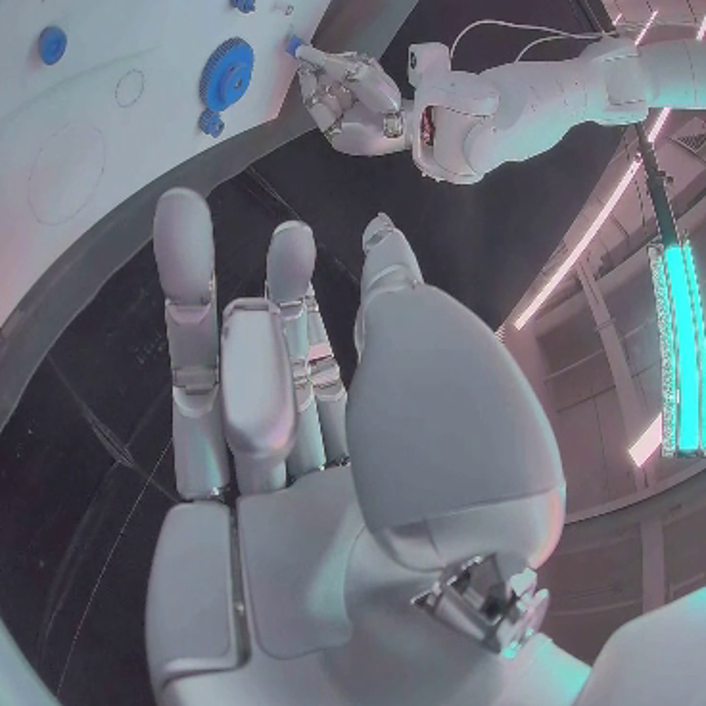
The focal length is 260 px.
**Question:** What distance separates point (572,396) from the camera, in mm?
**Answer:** 2136 mm.

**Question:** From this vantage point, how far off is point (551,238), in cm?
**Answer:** 97 cm.

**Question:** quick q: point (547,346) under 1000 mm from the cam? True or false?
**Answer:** False.

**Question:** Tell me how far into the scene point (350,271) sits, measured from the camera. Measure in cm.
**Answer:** 94 cm.

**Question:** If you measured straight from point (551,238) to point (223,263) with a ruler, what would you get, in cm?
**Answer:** 140 cm.

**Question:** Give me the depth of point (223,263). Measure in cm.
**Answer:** 71 cm.

